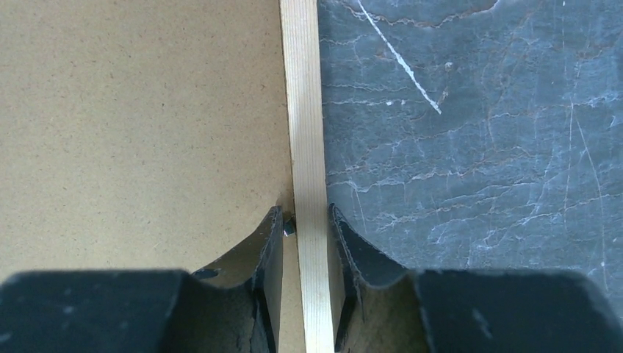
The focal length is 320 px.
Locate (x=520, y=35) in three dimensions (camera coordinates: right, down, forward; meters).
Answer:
(0.105, -0.071, 0.157)

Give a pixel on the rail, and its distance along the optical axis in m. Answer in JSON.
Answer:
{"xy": [303, 110], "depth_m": 0.150}

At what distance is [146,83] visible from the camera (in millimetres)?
143

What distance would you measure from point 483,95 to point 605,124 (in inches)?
2.97

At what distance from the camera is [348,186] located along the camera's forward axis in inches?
6.53

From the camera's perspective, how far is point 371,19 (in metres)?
0.148

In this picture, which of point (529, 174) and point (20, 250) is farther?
point (529, 174)

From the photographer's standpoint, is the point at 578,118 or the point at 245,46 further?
the point at 578,118

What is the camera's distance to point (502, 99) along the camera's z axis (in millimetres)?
164

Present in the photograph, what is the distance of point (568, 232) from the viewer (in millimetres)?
188

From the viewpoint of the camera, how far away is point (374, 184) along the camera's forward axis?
0.167 meters

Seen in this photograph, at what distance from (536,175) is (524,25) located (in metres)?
0.080

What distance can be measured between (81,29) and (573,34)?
23.4 cm

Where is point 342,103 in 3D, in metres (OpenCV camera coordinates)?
(0.016, -0.036, 0.155)

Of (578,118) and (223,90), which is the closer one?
(223,90)

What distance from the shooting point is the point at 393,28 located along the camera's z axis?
150 millimetres

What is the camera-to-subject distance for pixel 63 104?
0.141m
